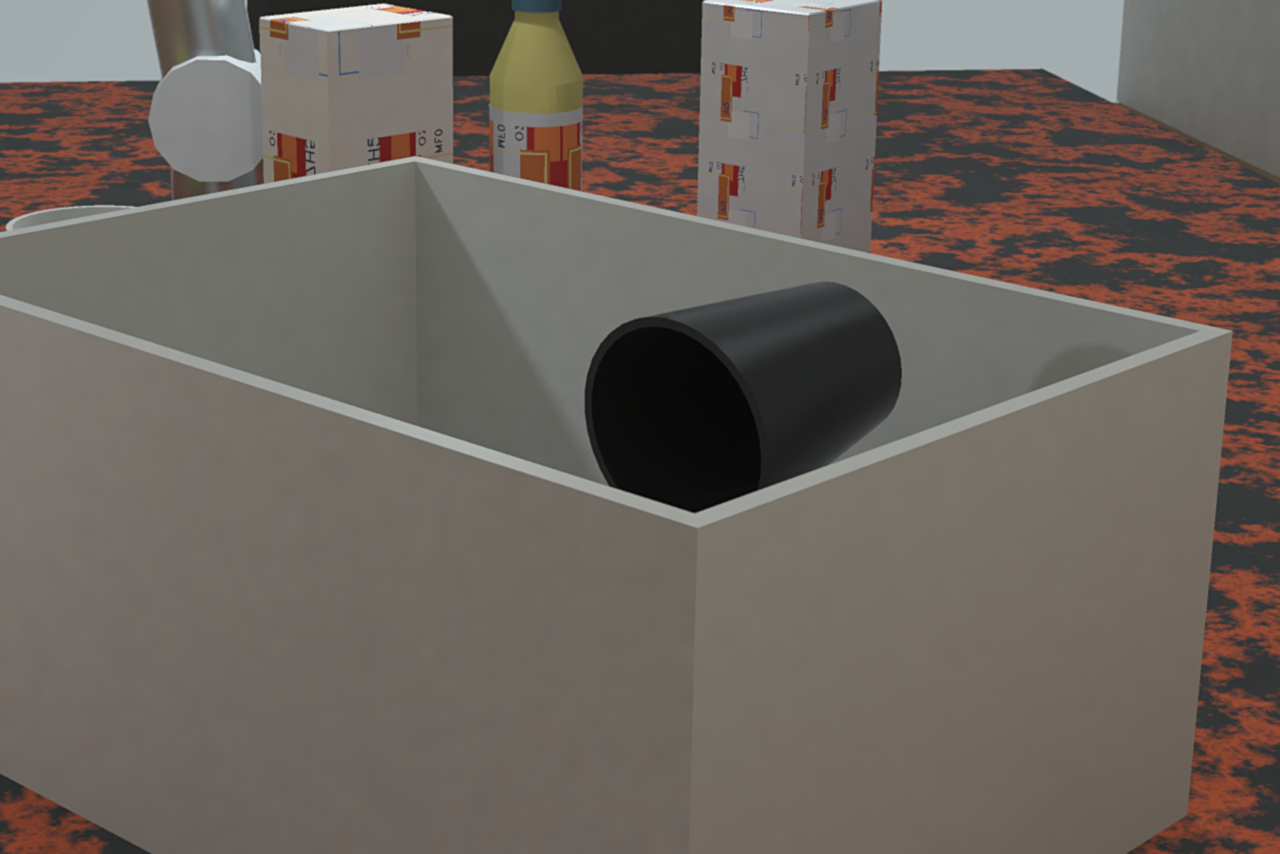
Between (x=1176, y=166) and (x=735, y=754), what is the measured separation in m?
1.351

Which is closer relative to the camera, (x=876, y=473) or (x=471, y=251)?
(x=876, y=473)

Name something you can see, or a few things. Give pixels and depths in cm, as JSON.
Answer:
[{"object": "cup", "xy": [701, 417], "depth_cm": 79.2}]

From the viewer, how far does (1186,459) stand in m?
0.784

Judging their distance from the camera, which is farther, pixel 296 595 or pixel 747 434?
pixel 747 434

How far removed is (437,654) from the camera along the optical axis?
2.232ft

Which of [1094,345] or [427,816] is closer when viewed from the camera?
[427,816]

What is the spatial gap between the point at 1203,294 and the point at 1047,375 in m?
0.724

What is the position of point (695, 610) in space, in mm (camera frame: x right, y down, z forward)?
(14, 45, 610)

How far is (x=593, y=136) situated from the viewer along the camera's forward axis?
1970 millimetres

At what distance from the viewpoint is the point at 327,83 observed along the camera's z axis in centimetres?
138.2

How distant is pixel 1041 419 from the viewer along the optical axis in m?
0.712

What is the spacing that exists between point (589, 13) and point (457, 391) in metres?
1.703

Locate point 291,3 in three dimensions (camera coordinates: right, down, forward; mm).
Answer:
(-368, -447, 2616)

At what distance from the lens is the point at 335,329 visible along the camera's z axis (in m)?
1.007

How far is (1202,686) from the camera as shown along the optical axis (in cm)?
94.4

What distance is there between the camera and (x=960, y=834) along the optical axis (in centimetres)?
72.9

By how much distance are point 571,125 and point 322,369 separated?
0.521 metres
